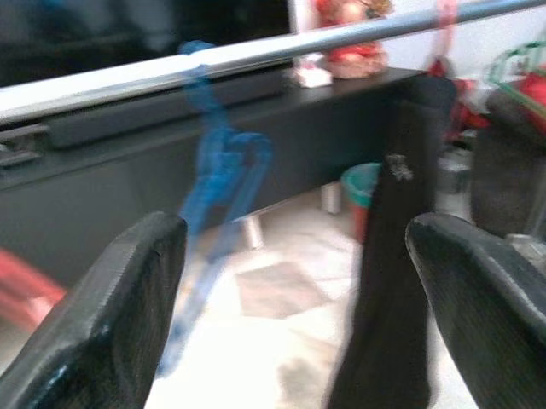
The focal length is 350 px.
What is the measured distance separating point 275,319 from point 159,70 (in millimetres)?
884

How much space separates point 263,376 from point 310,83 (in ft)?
3.18

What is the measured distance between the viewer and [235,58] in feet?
1.07

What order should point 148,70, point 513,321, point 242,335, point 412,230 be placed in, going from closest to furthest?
point 513,321 → point 412,230 → point 148,70 → point 242,335

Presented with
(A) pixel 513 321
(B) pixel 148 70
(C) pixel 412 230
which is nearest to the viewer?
(A) pixel 513 321

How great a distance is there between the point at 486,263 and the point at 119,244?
0.07 meters

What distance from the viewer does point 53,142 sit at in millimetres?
922

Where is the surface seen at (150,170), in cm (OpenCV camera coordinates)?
(-33.2, -9.0, 92.5)

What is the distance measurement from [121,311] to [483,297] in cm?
6.8

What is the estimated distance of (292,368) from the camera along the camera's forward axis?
3.002 feet

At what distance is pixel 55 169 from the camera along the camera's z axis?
0.83m

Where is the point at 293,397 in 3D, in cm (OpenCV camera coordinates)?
(4.3, 47.4, 85.6)

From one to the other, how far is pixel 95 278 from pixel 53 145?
1039 mm

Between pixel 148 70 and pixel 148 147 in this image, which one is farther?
pixel 148 147

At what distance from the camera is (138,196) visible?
94.1 centimetres

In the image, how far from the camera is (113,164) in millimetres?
876

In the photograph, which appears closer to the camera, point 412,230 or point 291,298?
point 412,230

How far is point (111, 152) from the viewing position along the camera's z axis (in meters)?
0.88

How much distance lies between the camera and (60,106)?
29.4 centimetres

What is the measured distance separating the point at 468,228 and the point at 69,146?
1063mm

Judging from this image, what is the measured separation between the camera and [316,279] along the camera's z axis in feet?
3.86

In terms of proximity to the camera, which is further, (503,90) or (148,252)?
(503,90)

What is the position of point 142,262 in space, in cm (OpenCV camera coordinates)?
(-2.6, 1.1, 6.9)
